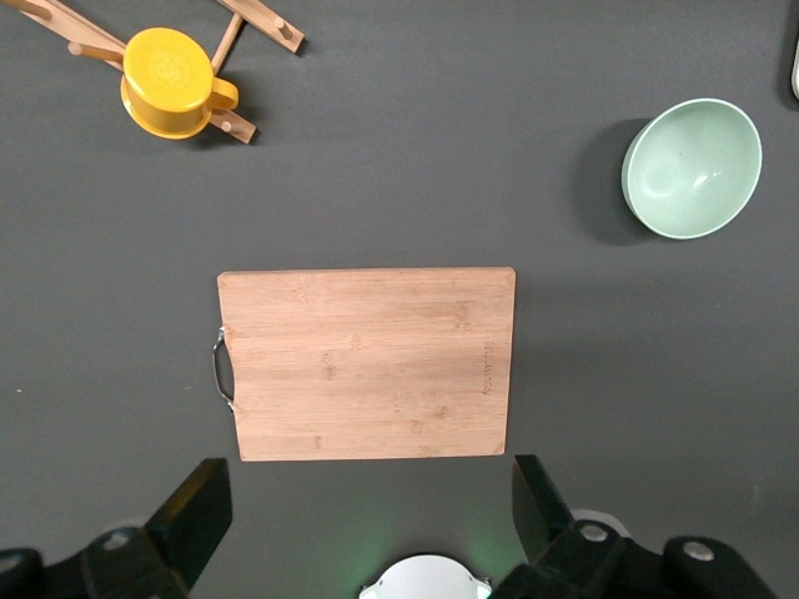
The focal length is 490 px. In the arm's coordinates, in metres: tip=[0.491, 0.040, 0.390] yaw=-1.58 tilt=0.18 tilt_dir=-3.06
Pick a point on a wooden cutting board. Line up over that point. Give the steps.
Wooden cutting board: at (362, 365)
Where the gripper would land: (388, 269)
Offset right in the picture ≈ -0.032 m
Offset up in the picture ≈ -0.113 m
Picture right, in the arm's axes = (cos(yaw), sin(yaw)) = (cos(-1.58), sin(-1.58)) = (-0.009, -1.000)
Picture up, in the arm's axes = (-sin(yaw), cos(yaw)) = (1.000, -0.009)
Move = offset right * picture right + offset up * picture up = -0.032 * (-0.009, -1.000) + (-0.113) * (1.000, -0.009) = (-0.113, 0.033) m
Goal = tip + move = (0.491, 0.040) + (-0.113, 0.033) = (0.378, 0.073) m
Distance to move = sqrt((-0.113)^2 + 0.033^2) = 0.118 m
Lined up before the move (within 0.02 m)? 0.118 >= 0.02, so no
